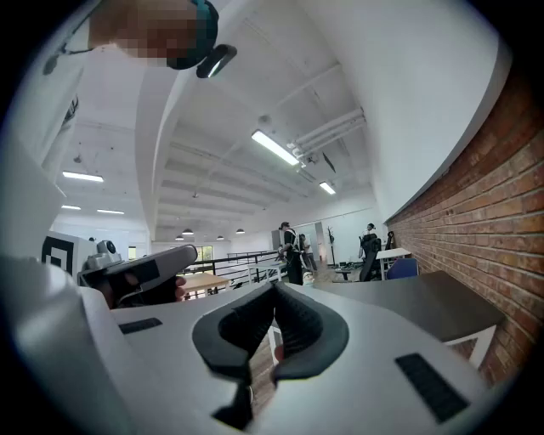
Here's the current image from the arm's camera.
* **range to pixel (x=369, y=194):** 188.7 in.
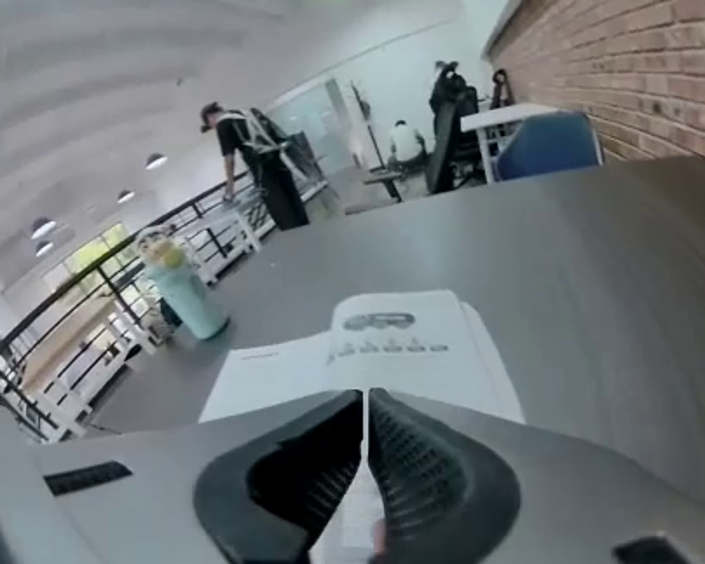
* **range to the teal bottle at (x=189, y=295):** 17.0 in.
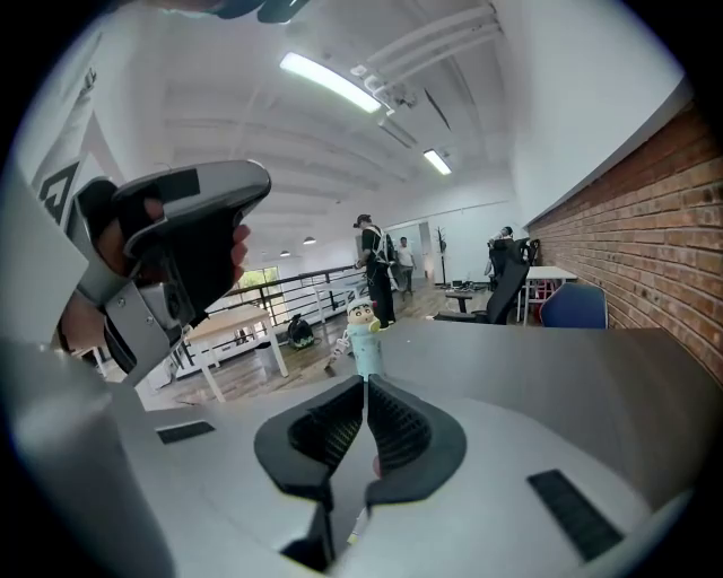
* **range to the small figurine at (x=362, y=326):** 15.8 in.
